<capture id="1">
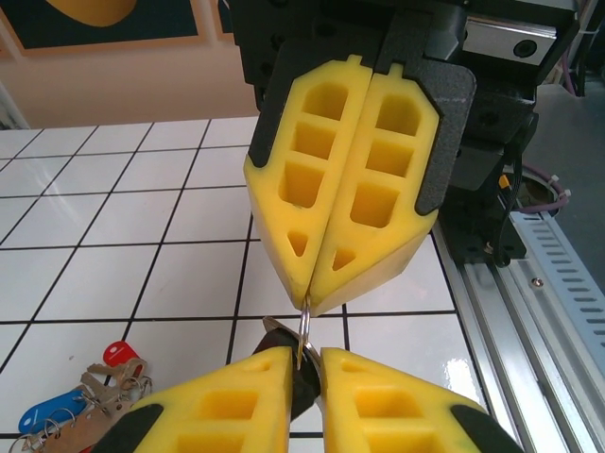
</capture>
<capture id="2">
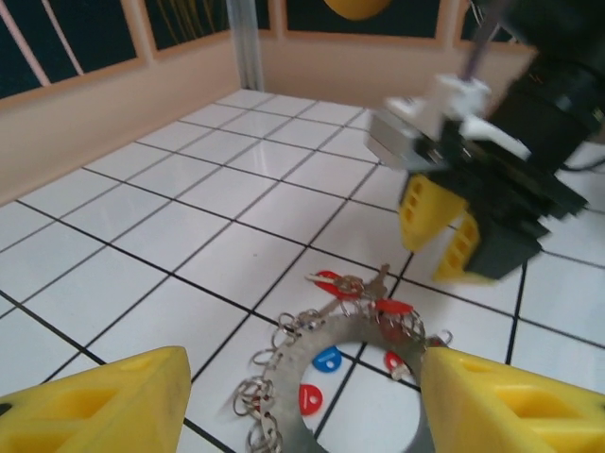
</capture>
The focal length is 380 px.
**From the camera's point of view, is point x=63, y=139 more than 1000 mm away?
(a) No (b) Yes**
a

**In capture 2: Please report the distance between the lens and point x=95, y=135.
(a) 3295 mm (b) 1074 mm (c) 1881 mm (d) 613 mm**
d

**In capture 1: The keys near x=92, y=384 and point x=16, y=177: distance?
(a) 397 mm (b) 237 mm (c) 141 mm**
a

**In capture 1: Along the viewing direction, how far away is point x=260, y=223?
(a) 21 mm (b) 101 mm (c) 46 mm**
b

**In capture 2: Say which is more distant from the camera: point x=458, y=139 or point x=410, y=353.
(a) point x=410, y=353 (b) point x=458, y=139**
a

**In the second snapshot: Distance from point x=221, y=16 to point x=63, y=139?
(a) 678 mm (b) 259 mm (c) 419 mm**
c

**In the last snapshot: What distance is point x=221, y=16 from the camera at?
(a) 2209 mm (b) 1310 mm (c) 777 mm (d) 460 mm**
c

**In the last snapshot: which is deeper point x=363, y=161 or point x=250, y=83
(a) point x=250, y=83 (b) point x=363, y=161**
a

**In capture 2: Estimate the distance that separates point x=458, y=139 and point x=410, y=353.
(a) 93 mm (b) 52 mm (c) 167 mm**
c

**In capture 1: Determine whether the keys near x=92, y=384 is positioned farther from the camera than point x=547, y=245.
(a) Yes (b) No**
b

